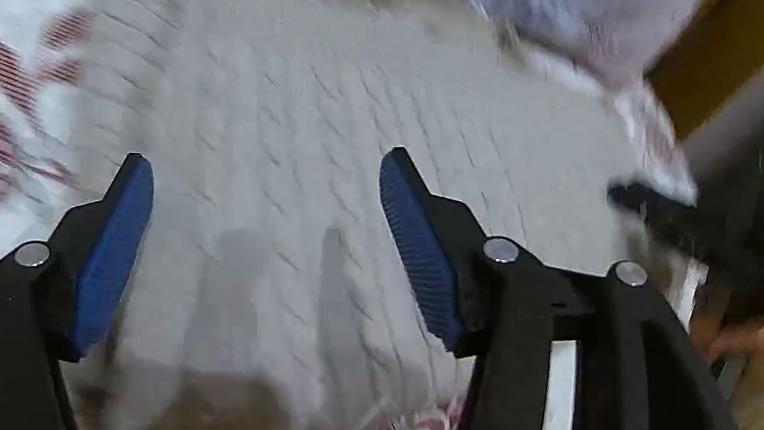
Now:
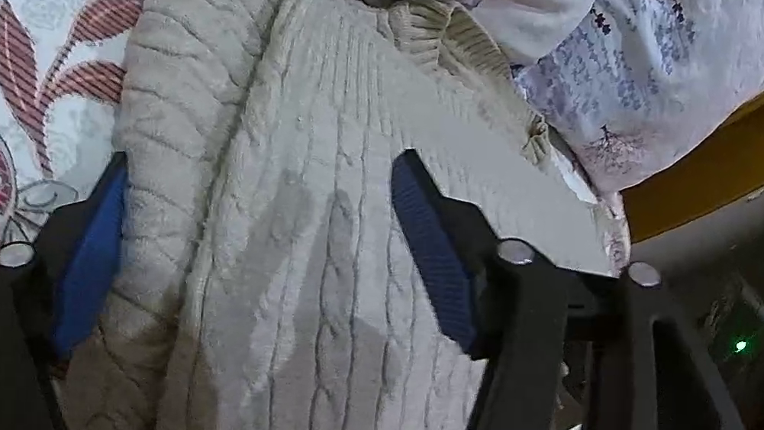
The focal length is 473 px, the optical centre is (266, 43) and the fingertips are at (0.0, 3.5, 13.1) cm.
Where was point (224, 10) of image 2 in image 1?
[143, 0]
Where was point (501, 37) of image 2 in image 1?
out of view
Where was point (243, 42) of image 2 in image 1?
[163, 13]
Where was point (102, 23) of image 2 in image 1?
[61, 32]
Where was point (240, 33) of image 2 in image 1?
[159, 12]
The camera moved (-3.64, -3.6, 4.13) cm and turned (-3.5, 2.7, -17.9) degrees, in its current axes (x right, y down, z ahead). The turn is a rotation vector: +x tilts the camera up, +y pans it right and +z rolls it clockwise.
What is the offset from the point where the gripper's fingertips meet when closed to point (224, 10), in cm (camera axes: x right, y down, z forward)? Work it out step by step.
In image 1: (143, 0)
Lens distortion: small
Without the rotation = (143, 0) rotated by (3.5, -2.7, 17.9) degrees = (142, -70)
Parallax in x = 142 - 224 = -82 px
Pixels from centre = 142 - 266 = -124 px
Depth = (focal length * move right - pixels from centre * move ahead) / parallax = (473 * (-3.64) - (-124) * 4.13) / (-82) = (-1721.72 - (-512.12)) / (-82) = -1209.6 / (-82) = 14.8 cm
Right of the camera = (x - centre x) * depth / focal length = (224 - 266) * 14.8 / 473 = -1.3 cm
Down from the camera = (y - centre y) * depth / focal length = (10 - 43) * 14.8 / 473 = -1.0 cm
Offset = (right, down, depth) - fingertips = (-1.3, -1.0, 14.8) - (0.0, 3.5, 13.1) = (-1.3, -4.5, 1.7) cm
Between the fingers? no
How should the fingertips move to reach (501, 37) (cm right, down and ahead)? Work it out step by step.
In image 1: out of view, so can't triangulate
Depth ≈ 24.5 cm
Right of the camera ≈ 13.3 cm
Down from the camera ≈ -0.3 cm
Offset = (right, down, depth) - fingertips = (13.3, -0.3, 24.5) - (0.0, 3.5, 13.1) = (13.3, -3.8, 11.4) cm
Between the fingers? no
